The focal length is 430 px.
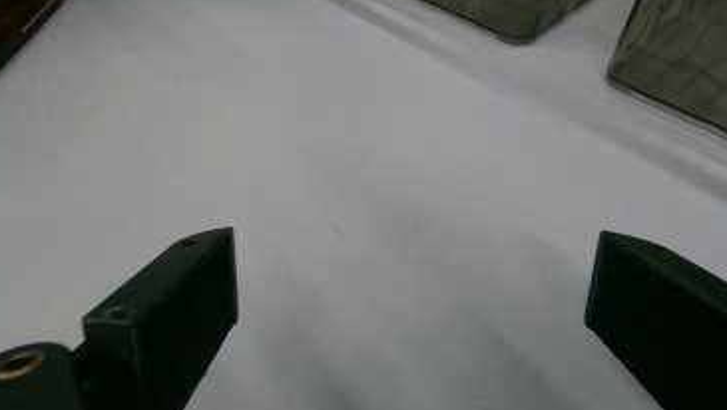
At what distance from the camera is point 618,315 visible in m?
0.08

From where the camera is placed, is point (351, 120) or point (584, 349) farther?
point (351, 120)

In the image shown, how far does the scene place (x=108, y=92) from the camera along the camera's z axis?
0.672 feet

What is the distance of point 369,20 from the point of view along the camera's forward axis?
22.6 cm

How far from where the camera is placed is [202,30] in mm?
233

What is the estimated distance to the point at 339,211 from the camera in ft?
0.49

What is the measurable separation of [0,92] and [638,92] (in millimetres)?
290

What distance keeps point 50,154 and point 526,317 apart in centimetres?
19.4

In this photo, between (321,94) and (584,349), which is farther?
(321,94)

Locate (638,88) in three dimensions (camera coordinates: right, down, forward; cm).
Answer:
(11.2, -4.7, 17.5)

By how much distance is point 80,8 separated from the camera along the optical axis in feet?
0.85

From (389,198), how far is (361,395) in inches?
2.63

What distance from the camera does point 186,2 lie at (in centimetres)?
25.4

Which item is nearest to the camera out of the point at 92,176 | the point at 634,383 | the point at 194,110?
the point at 634,383

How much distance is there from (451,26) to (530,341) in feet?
0.53

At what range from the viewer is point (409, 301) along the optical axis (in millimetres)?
128

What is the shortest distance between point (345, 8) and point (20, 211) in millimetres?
176

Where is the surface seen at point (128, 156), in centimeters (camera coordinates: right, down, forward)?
(-9.5, -2.0, 17.7)

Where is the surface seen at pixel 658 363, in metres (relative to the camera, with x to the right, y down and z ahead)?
(0.051, 0.027, 0.072)

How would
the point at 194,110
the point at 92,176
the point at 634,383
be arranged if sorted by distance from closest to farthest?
1. the point at 634,383
2. the point at 92,176
3. the point at 194,110

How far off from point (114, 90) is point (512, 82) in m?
0.18

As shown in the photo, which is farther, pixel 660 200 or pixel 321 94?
pixel 321 94

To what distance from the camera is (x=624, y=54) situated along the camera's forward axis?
0.565 feet
